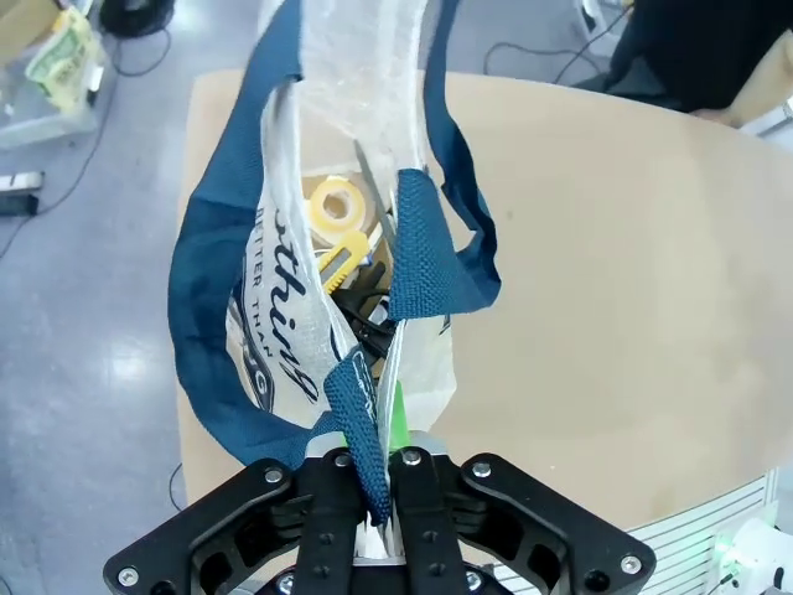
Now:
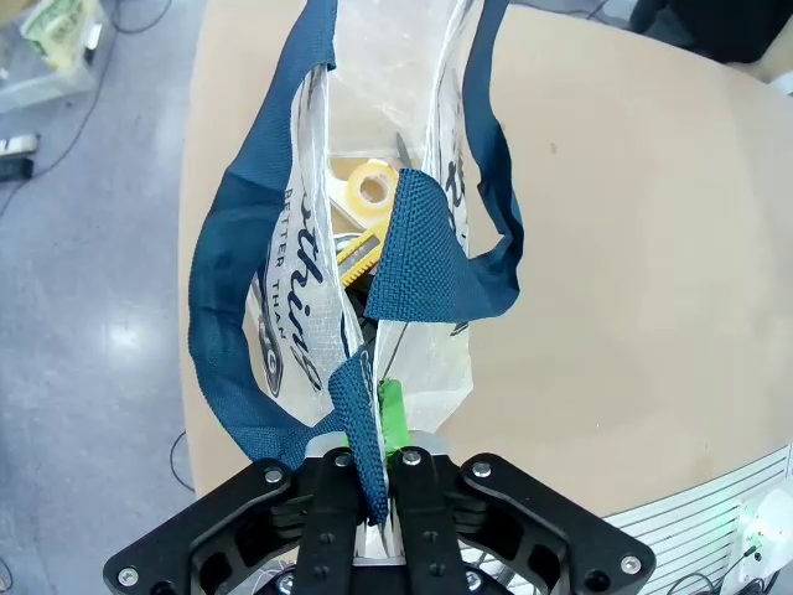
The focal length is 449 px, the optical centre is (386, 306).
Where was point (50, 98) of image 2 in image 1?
[54, 136]
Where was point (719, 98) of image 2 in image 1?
[682, 146]
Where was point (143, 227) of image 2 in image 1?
[143, 266]
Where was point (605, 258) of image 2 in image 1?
[555, 313]
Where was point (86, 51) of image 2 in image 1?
[88, 93]
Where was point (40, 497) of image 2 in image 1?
[43, 520]
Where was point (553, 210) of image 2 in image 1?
[505, 271]
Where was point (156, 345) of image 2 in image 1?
[156, 379]
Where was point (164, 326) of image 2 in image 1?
[163, 361]
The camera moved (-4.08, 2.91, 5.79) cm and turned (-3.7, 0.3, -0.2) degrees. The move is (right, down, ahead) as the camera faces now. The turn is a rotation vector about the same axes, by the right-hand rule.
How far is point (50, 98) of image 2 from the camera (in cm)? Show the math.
Same point in image 1: (54, 136)
Lens distortion: too large to triangulate
Depth ≈ 120.3 cm
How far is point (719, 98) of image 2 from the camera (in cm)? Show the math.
Same point in image 1: (682, 146)
Lens distortion: too large to triangulate
Depth ≈ 48.7 cm
